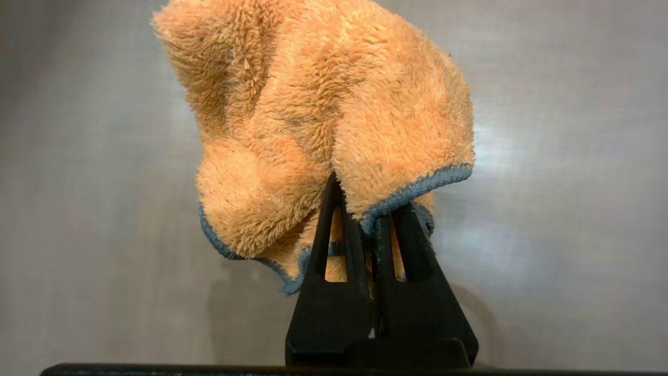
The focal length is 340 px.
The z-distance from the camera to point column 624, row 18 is 0.14 m.
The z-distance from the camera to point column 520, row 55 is 0.15 m.
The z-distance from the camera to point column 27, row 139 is 0.17 m.
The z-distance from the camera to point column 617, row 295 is 0.14 m.
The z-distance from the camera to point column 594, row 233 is 0.14 m.
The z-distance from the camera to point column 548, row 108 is 0.14 m.
